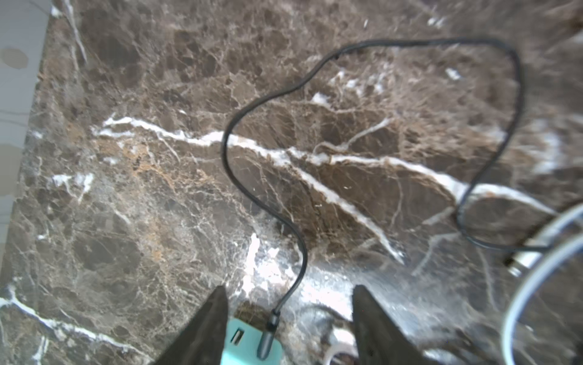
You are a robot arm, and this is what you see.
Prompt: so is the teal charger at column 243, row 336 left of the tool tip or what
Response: Yes

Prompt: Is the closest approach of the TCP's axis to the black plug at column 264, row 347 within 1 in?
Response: No

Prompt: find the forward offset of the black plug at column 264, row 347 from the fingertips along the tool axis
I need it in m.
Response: Around 0.006 m to go.

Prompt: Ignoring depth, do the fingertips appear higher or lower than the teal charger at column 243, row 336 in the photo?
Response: In the photo, the fingertips appear higher than the teal charger at column 243, row 336.

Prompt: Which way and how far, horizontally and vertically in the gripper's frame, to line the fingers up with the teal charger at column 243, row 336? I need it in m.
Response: You'd move 0.028 m to the left and 0.053 m down.

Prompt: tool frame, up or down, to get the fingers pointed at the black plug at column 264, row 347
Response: To aim directly at the black plug at column 264, row 347, the end effector must shift, in its own frame, down.

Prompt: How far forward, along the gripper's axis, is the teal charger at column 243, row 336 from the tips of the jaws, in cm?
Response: 1.4 cm.

